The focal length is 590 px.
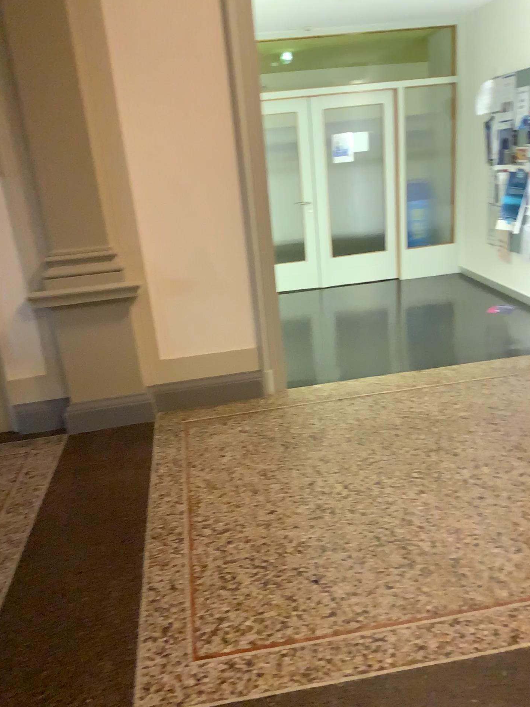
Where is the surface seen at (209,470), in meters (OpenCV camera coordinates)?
(-0.29, 0.61, 3.11)

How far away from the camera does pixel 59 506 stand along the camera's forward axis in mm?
2896

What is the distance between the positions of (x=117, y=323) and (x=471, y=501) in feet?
7.43

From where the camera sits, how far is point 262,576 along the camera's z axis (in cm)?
228

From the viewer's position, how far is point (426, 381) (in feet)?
13.0

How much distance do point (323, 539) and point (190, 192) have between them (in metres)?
2.19

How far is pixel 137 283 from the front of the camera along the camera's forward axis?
3.69 metres

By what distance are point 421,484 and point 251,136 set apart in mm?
2199

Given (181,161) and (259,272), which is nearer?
(181,161)

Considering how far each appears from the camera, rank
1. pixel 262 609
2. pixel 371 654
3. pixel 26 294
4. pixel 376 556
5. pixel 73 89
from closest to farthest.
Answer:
1. pixel 371 654
2. pixel 262 609
3. pixel 376 556
4. pixel 73 89
5. pixel 26 294

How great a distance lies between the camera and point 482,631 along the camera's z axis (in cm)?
194

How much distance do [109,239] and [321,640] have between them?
2561 millimetres

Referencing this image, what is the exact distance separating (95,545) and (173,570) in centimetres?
43

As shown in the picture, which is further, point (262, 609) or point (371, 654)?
point (262, 609)

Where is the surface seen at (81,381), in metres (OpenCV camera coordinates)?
(-1.16, 0.18, 3.72)

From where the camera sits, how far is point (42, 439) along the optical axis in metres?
3.68

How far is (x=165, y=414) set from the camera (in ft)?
12.6

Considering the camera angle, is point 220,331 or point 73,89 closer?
point 73,89

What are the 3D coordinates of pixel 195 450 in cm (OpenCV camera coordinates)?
(-39, 55, 333)

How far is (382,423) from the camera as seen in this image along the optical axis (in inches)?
136

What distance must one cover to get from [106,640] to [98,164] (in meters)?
2.55

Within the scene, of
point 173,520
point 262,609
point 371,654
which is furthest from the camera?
point 173,520

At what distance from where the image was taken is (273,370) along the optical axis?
400 cm
